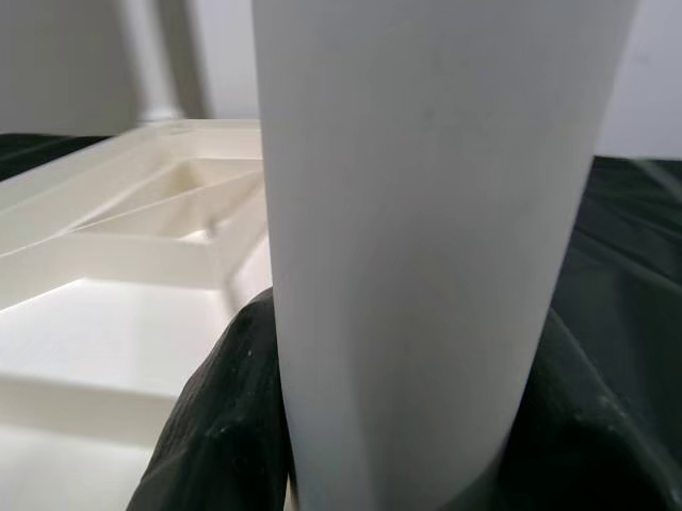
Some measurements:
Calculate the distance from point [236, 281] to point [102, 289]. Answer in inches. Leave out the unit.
3.4
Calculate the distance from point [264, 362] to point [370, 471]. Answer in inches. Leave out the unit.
0.8
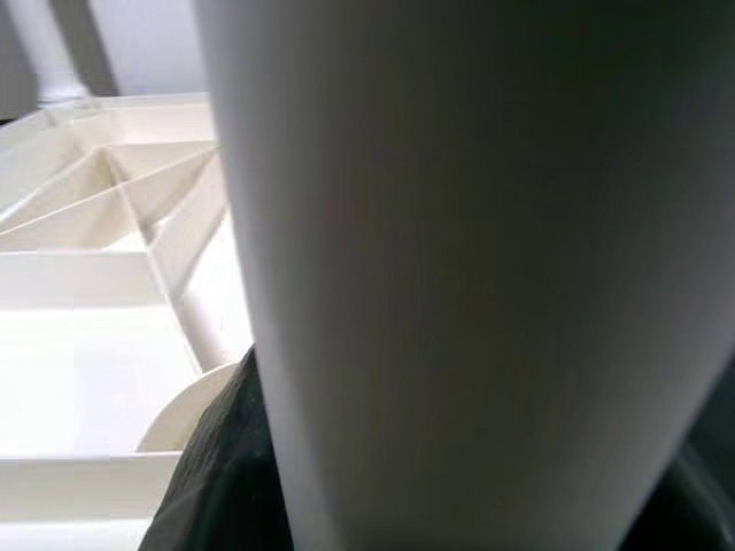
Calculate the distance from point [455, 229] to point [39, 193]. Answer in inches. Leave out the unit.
16.8
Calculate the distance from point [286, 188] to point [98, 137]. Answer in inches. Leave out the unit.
19.5
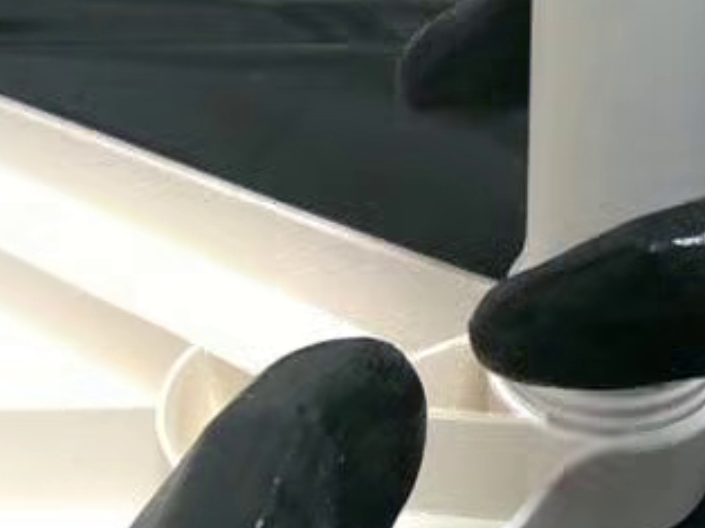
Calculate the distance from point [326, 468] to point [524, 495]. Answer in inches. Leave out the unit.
4.9
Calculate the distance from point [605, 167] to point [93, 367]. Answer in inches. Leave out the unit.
5.9
